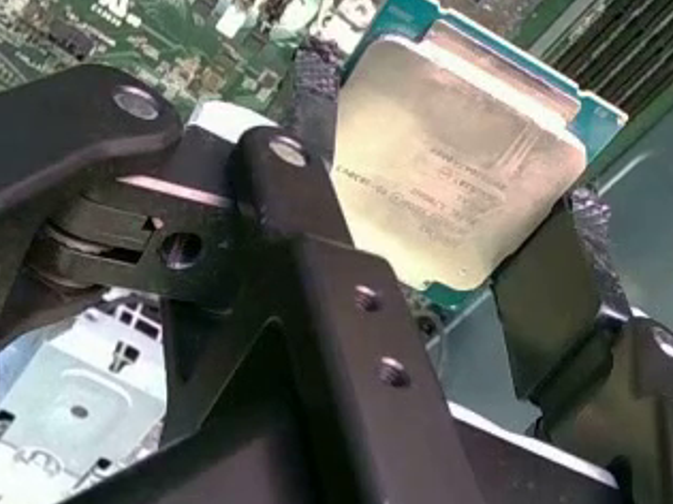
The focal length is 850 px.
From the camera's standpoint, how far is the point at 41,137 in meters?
0.091

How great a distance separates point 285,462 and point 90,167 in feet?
0.133

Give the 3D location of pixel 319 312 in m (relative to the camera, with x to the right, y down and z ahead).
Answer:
(-0.002, 0.006, 0.081)

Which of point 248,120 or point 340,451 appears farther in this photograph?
point 248,120

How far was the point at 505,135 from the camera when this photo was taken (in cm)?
13.8

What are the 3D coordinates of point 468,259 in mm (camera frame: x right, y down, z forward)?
(24, 1, 156)

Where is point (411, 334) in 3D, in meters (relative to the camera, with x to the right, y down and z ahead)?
(0.008, 0.008, 0.085)

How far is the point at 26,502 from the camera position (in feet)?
1.097

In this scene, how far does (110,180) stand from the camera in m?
0.098

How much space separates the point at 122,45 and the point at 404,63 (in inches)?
7.88

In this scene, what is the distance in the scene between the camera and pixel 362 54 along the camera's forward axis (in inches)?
5.36

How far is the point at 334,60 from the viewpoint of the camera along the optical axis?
14.2 centimetres

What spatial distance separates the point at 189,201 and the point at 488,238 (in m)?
0.067

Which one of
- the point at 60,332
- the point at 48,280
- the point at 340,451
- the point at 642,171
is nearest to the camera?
the point at 340,451

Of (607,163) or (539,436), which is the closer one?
(539,436)

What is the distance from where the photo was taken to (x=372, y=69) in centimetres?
13.4

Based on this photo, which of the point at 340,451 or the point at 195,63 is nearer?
the point at 340,451

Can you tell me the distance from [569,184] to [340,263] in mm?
68

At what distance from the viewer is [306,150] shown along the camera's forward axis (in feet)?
0.378

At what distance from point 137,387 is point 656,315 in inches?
6.80

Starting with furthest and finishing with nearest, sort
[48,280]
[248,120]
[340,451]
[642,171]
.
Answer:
[642,171], [248,120], [48,280], [340,451]

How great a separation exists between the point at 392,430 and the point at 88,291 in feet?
0.156

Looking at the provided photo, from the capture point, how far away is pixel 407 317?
8.7 centimetres
